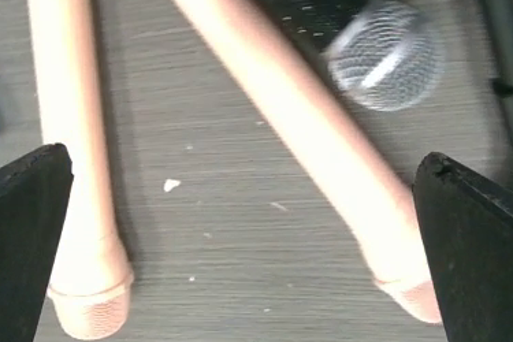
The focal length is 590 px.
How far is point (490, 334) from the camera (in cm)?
10.3
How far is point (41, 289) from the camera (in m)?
0.133
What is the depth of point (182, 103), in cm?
33.4
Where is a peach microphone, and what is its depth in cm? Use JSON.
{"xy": [90, 278], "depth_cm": 33.0}
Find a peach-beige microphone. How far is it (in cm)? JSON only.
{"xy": [361, 185], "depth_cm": 28.5}
